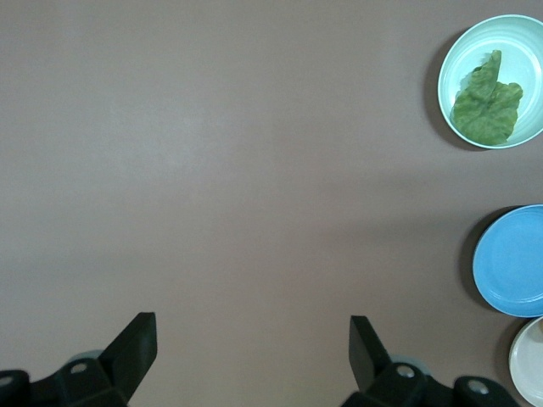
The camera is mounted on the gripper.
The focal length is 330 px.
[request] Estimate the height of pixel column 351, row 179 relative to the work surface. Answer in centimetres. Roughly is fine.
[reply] 0 cm
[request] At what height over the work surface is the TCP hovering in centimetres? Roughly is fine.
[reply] 41 cm
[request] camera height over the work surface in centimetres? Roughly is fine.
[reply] 56 cm
